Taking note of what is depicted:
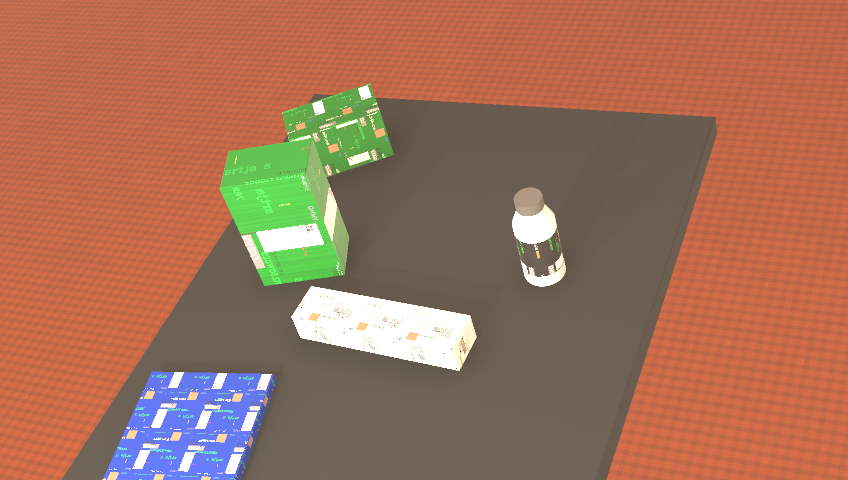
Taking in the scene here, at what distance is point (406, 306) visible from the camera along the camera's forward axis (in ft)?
4.22

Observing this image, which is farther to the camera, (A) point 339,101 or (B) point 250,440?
(A) point 339,101

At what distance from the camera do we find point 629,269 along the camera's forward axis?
130.1 centimetres

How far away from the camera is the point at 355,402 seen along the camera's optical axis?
1.26 meters

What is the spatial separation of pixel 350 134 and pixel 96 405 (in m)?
1.04

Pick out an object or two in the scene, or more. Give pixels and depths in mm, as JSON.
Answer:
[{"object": "box", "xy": [342, 129], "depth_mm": 1491}]

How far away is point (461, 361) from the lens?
125.5cm

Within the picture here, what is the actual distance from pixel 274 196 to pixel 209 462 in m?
0.29

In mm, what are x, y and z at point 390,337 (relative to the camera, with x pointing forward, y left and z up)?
(1263, 35, -101)

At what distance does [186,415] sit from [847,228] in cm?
135.7

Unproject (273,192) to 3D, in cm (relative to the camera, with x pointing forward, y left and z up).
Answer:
(131.1, 16.2, 5.1)

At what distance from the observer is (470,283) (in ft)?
4.40

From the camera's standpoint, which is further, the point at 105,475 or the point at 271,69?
the point at 271,69

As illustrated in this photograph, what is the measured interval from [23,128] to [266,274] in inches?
72.89

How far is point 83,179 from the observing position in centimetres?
281.5

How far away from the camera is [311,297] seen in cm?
133.0

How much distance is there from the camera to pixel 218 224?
258.4 cm
